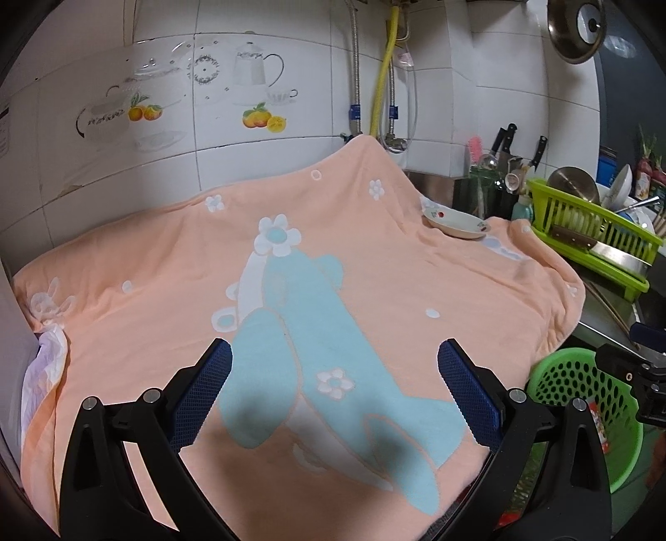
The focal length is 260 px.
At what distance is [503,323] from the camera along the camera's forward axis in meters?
0.296

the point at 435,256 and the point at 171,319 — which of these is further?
the point at 435,256

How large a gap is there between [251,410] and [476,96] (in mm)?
1045

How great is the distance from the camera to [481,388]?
0.225ft

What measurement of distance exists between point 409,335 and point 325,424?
15.0 cm

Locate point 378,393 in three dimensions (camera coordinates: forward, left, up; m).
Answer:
(0.227, -0.042, -0.121)

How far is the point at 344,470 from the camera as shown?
0.520ft

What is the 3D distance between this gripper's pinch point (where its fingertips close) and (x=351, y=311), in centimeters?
21.1

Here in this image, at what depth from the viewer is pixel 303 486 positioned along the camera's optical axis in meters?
0.144

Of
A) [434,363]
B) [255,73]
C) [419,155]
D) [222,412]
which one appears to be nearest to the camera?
[222,412]

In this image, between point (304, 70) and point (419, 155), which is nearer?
point (304, 70)

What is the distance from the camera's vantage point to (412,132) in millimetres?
712

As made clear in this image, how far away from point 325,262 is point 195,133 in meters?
0.342

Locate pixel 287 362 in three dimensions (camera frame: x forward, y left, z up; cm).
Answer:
(26.4, 5.2, -10.2)

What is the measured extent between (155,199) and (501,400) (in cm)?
50.2

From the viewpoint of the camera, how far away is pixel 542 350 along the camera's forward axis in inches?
12.13

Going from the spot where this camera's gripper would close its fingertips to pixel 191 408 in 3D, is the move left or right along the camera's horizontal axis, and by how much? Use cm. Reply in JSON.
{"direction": "left", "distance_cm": 4.8}

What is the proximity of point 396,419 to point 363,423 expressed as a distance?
30 millimetres

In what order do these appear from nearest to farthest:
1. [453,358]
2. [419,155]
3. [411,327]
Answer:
[453,358]
[411,327]
[419,155]

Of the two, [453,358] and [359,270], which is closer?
[453,358]

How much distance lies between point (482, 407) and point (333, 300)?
0.992ft

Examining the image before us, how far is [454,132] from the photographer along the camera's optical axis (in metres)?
0.624

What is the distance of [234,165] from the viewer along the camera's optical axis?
440 millimetres

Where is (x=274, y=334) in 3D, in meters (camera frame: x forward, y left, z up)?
(0.302, 0.073, -0.080)

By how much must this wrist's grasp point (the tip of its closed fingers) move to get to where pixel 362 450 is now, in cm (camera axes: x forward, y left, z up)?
(4.3, -2.3, -11.6)

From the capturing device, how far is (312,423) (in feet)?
0.651

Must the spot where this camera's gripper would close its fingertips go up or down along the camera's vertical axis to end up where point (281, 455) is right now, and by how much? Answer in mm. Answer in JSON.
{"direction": "down", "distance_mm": 119}
